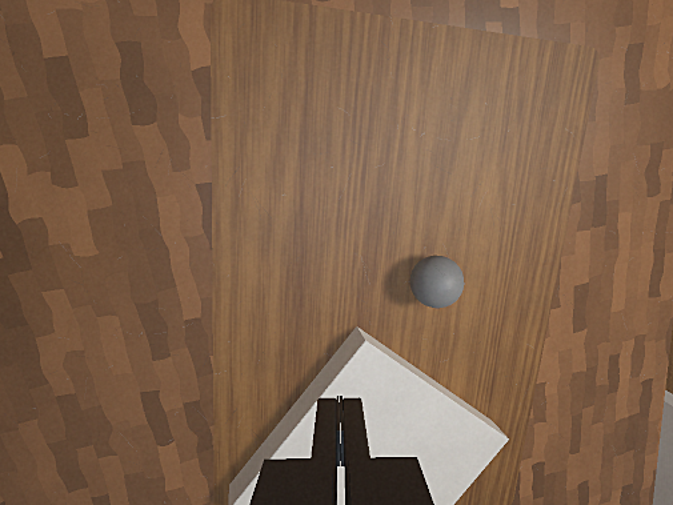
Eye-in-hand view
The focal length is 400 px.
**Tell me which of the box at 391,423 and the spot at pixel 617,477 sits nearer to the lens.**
the box at 391,423

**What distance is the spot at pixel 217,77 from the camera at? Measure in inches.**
14.3 in

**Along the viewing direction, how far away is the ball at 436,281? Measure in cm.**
40.2 cm

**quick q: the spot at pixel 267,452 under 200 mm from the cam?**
no

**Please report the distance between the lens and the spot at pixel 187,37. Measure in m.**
0.351 m

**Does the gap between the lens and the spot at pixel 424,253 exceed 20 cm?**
yes

